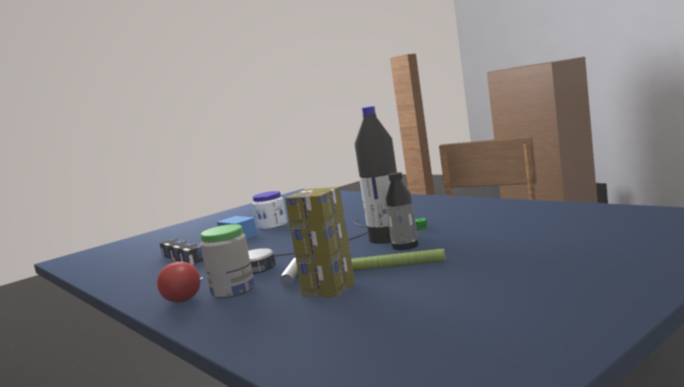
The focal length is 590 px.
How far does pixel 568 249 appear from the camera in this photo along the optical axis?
1109 mm

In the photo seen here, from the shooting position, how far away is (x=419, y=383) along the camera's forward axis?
71.0 centimetres

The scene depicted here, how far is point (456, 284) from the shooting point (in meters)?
1.021

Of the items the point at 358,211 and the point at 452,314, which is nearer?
the point at 452,314

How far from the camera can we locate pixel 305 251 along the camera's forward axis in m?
1.057

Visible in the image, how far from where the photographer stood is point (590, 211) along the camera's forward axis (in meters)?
1.343

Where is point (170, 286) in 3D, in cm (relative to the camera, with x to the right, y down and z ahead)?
(-32.7, 17.8, 112.6)

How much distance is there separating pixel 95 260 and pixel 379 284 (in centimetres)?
95.5

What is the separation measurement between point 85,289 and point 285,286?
52.9 cm

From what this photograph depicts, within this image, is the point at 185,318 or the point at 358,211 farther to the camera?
the point at 358,211

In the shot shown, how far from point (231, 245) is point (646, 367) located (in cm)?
177.5

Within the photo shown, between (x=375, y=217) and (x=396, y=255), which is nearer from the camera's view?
(x=396, y=255)

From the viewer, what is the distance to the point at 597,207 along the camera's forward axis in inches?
53.87

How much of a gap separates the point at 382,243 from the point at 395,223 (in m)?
0.101

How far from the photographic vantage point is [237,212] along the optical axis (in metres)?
2.048

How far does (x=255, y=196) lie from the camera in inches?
67.02

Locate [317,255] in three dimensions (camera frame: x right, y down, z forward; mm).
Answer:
(-44, 111, 1047)

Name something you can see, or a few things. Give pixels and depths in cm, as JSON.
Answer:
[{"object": "jar", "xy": [227, 261], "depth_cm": 112.5}, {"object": "bottle", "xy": [401, 214], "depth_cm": 125.9}, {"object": "box", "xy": [320, 242], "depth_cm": 103.7}]
